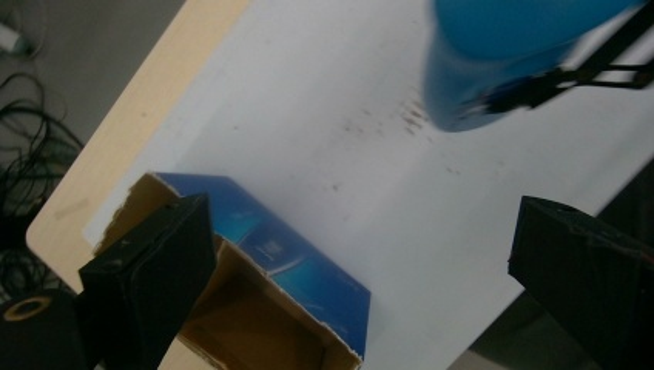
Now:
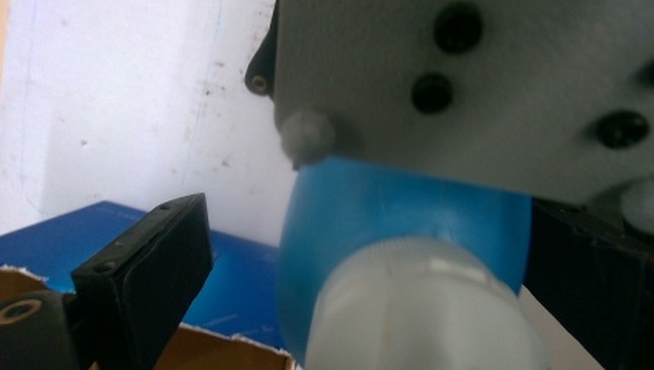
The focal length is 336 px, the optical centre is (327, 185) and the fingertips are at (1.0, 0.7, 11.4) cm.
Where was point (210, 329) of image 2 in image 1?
[307, 309]
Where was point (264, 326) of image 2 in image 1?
[342, 327]
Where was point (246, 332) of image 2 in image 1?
[330, 324]
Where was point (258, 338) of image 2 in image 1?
[338, 333]
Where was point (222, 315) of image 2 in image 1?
[313, 303]
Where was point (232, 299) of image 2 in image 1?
[318, 296]
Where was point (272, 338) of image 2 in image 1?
[347, 338]
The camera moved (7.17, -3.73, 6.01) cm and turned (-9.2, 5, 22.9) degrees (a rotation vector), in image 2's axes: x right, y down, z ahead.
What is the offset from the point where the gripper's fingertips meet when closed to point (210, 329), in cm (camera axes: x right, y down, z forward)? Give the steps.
Same point in image 1: (307, 309)
Lens distortion: small
Without the rotation = (307, 309) rotated by (9.2, -5, -22.9) degrees = (317, 256)
Parallax in x = 317 - 210 = 107 px
Pixels from centre = 317 - 327 = -10 px
Depth = (focal length * move right - pixels from centre * move ahead) / parallax = (336 * 7.17 - (-10) * 6.01) / 107 = (2409.12 - (-60.1)) / 107 = 2469.22 / 107 = 23.1 cm
Right of the camera = (x - centre x) * depth / focal length = (210 - 327) * 23.1 / 336 = -8.0 cm
Down from the camera = (y - centre y) * depth / focal length = (329 - 185) * 23.1 / 336 = 9.9 cm
From the fingertips = (right, down, depth) - fingertips = (-8.0, 9.9, 23.1) - (1.0, 0.7, 11.4) = (-9.0, 9.2, 11.7) cm
Is that point where the fingertips would close? no
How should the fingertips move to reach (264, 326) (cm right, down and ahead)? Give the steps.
Same point in image 1: (342, 327)
Lens distortion: small
Without the rotation = (342, 327) rotated by (9.2, -5, -22.9) degrees = (354, 257)
Parallax in x = 354 - 264 = 90 px
Pixels from centre = 354 - 327 = 27 px
Depth = (focal length * move right - pixels from centre * move ahead) / parallax = (336 * 7.17 - 27 * 6.01) / 90 = (2409.12 - 162.27) / 90 = 2246.85 / 90 = 25.0 cm
Right of the camera = (x - centre x) * depth / focal length = (264 - 327) * 25.0 / 336 = -4.7 cm
Down from the camera = (y - centre y) * depth / focal length = (326 - 185) * 25.0 / 336 = 10.5 cm
From the fingertips = (right, down, depth) - fingertips = (-4.7, 10.5, 25.0) - (1.0, 0.7, 11.4) = (-5.7, 9.8, 13.6) cm
Is that point where the fingertips would close? no
